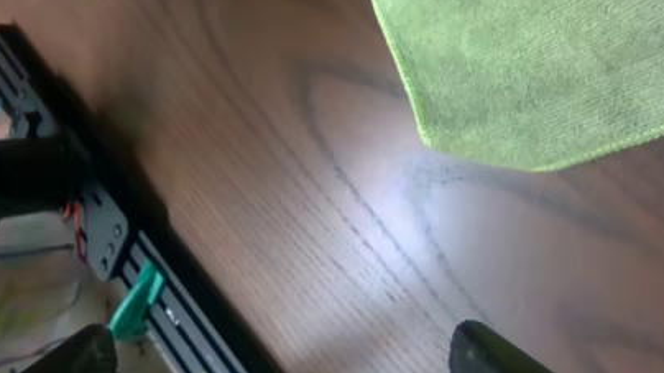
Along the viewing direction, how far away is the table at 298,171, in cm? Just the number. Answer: 32.0
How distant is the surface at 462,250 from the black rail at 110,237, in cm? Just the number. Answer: 26.5
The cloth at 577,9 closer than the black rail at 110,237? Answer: yes
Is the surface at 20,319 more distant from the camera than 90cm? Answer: yes
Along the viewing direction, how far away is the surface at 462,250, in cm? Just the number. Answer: 26.8
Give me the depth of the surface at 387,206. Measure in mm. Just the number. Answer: 289
